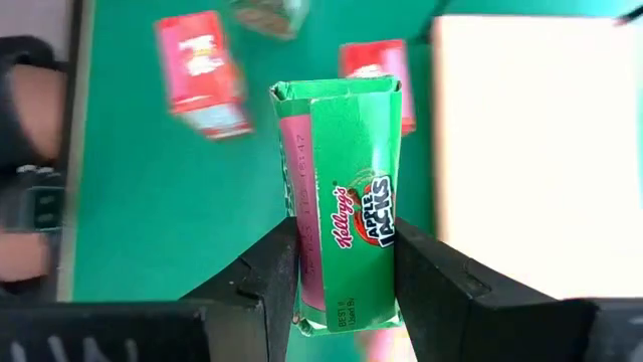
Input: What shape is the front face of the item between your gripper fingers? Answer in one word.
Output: Rectangular
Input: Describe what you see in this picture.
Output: A black gripper holds a small green Kellogg's Apple Jacks box above a green surface, with blurry red boxes and a pale flat object in the background.
Input: quick q: point [172, 139] farther from cam than the green cereal box near [347, 215]?
Output: yes
Input: Tell me how far into the scene point [468, 202] sits, measured from the camera. Roughly is fine.
Output: 32 centimeters
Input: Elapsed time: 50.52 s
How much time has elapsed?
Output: 50.52 seconds have elapsed.
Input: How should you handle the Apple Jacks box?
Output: Grip it gently to avoid crushing it.
